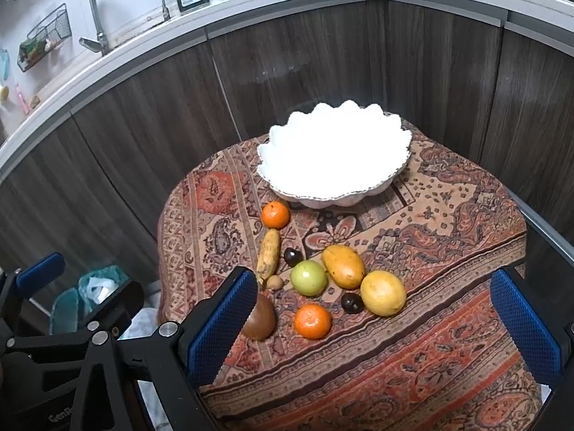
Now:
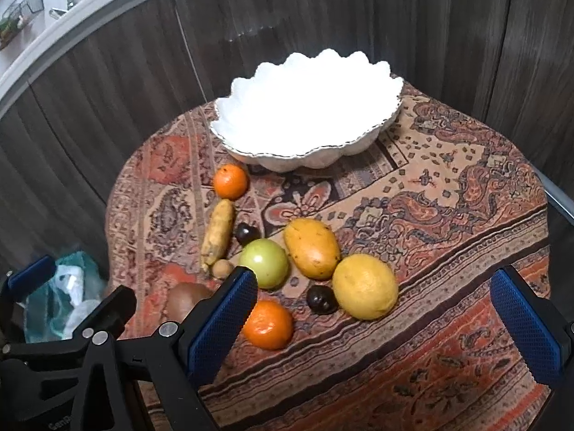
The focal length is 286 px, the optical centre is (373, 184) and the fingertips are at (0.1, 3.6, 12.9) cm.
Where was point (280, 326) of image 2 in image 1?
[322, 321]
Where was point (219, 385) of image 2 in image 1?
[272, 368]
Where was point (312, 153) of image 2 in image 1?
[344, 197]
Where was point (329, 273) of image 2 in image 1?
[358, 284]
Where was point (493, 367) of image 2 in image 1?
[473, 350]
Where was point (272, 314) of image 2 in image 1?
[318, 313]
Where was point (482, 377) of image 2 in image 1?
[465, 357]
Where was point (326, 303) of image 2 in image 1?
[356, 305]
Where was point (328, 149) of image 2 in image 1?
[356, 194]
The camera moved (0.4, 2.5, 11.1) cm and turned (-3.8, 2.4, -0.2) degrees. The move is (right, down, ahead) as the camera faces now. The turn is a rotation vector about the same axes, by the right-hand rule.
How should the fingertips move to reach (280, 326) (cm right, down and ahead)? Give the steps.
Match in image 1: (322, 321)
Lens distortion: too large to triangulate
Depth ~ 21.2 cm
Right of the camera ~ -7.9 cm
Down from the camera ~ 12.1 cm
Offset = (right, down, depth) - fingertips = (-7.9, 12.1, 21.2) - (0.1, 3.6, 12.9) = (-8.0, 8.5, 8.3) cm
Between the fingers? no
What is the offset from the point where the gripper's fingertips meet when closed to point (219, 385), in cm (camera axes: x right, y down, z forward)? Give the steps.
Match in image 1: (272, 368)
Lens distortion: too large to triangulate
Depth ~ 19.0 cm
Right of the camera ~ -14.6 cm
Down from the camera ~ 19.1 cm
Offset = (right, down, depth) - fingertips = (-14.6, 19.1, 19.0) - (0.1, 3.6, 12.9) = (-14.7, 15.5, 6.1) cm
Between the fingers? no
